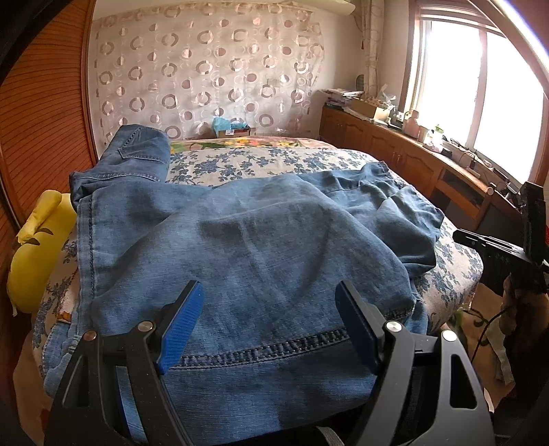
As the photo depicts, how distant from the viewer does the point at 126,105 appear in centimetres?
131.6

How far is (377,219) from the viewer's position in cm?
25.7

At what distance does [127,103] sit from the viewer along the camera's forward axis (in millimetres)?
1307

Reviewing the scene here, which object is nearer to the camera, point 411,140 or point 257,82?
point 411,140

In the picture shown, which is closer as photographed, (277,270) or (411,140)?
(277,270)

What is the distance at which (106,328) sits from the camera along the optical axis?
101mm

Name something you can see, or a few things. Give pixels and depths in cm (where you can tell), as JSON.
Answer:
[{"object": "small box", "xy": [233, 132], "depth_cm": 166.9}, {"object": "low wooden cabinet", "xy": [412, 154], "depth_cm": 118.6}, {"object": "bed", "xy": [275, 161], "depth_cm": 41.7}, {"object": "yellow pillow", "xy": [38, 247]}]

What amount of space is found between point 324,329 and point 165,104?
2.038 meters

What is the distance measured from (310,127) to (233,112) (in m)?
0.829

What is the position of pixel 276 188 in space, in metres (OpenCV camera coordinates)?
(0.007, -0.049, 0.246)

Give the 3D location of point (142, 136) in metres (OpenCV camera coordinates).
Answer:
(-0.268, -0.198, 0.354)

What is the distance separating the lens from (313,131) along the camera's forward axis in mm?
2076

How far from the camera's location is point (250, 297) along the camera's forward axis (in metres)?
0.145

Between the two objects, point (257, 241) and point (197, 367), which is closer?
point (197, 367)

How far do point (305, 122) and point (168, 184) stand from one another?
2145 millimetres

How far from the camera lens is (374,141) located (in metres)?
1.476

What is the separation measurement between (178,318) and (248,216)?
0.130m

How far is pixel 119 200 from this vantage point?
0.164 metres
